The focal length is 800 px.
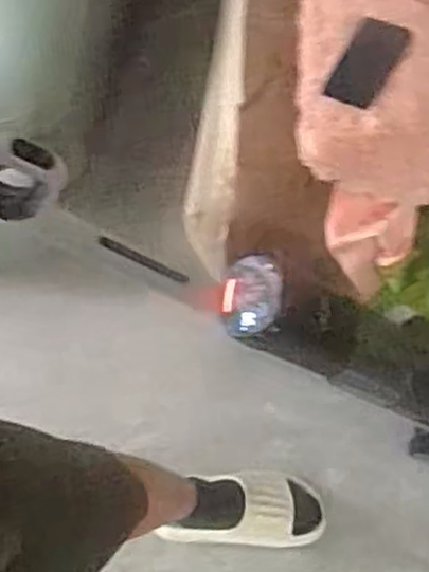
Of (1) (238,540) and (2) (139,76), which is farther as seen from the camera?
(2) (139,76)

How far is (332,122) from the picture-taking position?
114.3 centimetres

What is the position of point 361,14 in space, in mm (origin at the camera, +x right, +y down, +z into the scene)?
(234, -433, 1238)

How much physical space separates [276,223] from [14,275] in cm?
63.5

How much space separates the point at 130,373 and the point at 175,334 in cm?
11.8

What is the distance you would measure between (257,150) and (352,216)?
0.181 meters

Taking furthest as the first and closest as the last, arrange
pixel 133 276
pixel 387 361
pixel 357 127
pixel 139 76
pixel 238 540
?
pixel 139 76 > pixel 133 276 > pixel 238 540 > pixel 387 361 > pixel 357 127

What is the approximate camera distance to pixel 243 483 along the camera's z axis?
1459 millimetres

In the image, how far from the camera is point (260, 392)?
5.138 feet

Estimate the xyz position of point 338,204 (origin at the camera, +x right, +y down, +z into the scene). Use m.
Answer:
(0.195, -0.129, 1.242)

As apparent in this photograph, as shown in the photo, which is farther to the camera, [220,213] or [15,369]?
[15,369]

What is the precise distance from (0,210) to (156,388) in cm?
80.6

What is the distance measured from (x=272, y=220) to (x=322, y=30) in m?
0.315

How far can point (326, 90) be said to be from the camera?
1182 millimetres

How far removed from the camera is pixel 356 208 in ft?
4.079

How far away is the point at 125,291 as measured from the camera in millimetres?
1617

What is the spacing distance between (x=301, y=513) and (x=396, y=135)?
709 millimetres

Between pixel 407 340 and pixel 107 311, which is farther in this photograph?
pixel 107 311

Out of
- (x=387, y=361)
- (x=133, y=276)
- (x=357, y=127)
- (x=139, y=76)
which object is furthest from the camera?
(x=139, y=76)

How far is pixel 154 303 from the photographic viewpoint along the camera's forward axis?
63.37 inches

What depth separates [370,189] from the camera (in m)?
1.167

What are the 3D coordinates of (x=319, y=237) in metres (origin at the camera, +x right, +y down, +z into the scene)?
(0.161, -0.075, 1.212)

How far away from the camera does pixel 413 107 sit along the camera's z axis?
1149 millimetres
